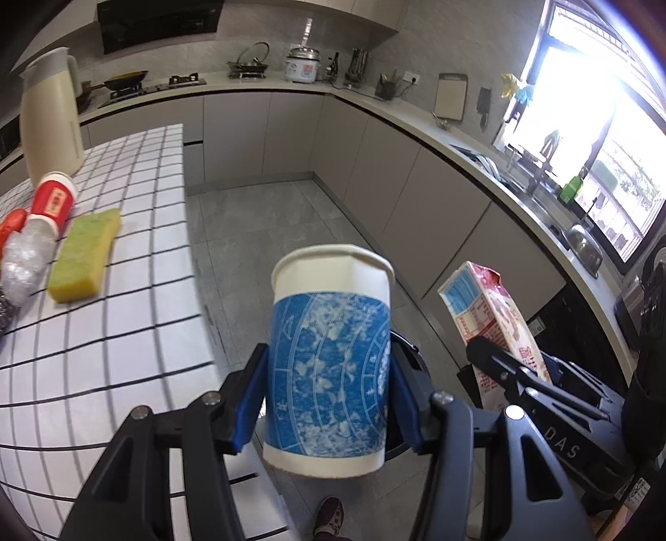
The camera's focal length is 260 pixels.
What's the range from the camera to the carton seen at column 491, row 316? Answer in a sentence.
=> The estimated depth of the carton seen at column 491, row 316 from the camera is 129 mm.
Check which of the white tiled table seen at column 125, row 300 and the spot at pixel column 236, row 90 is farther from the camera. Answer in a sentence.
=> Depth comparison of the white tiled table seen at column 125, row 300 and the spot at pixel column 236, row 90: the farther is the spot at pixel column 236, row 90.
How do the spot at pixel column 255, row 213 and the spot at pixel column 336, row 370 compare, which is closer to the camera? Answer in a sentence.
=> Looking at the spot at pixel column 255, row 213 and the spot at pixel column 336, row 370, what sits nearer the lens is the spot at pixel column 336, row 370.
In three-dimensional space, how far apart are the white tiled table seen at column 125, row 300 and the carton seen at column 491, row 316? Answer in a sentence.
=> The carton seen at column 491, row 316 lies at a distance from the white tiled table seen at column 125, row 300 of about 260 mm.
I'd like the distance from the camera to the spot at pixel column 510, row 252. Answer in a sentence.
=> The spot at pixel column 510, row 252 appears at a camera distance of 781 mm.
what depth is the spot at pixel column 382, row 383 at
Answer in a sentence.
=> From the viewpoint of this photo, the spot at pixel column 382, row 383 is 91 mm away.
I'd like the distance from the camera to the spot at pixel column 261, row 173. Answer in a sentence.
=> By my estimate, the spot at pixel column 261, row 173 is 1746 mm from the camera.
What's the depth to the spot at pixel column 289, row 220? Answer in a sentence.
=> The range from the camera to the spot at pixel column 289, row 220 is 1618 mm.
